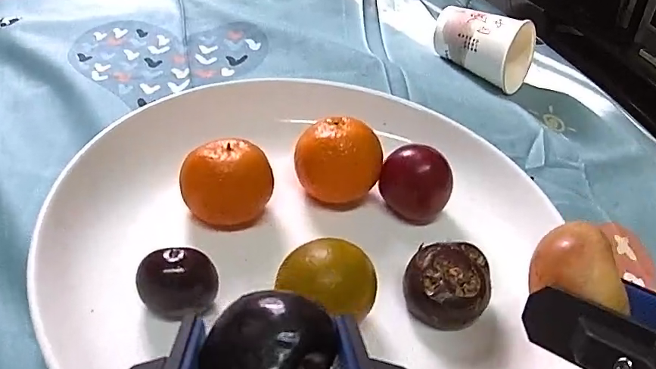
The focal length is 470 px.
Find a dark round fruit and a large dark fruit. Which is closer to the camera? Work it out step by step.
Dark round fruit: pixel (175, 281), depth ~ 17.5 cm
Large dark fruit: pixel (264, 356), depth ~ 10.2 cm
Compare the depths: 10.2 < 17.5
Closer to the camera: large dark fruit
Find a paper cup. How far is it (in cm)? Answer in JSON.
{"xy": [495, 46], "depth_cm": 34.9}
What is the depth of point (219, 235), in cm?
22.3
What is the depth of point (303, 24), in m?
0.429
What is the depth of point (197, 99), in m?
0.268
